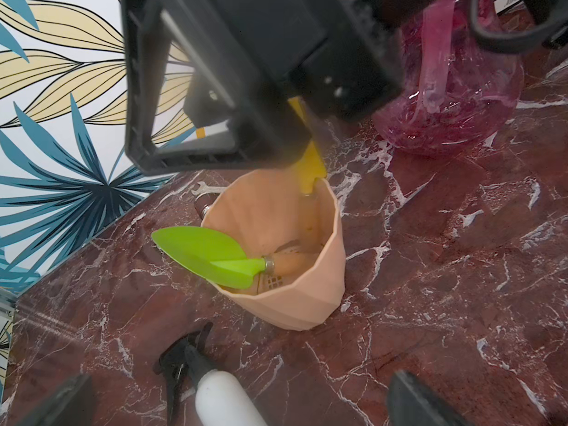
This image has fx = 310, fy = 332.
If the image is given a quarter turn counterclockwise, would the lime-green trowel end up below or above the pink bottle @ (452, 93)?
below

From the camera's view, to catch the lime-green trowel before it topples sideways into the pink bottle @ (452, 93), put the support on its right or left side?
right

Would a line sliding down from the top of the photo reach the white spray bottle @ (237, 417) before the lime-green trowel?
no

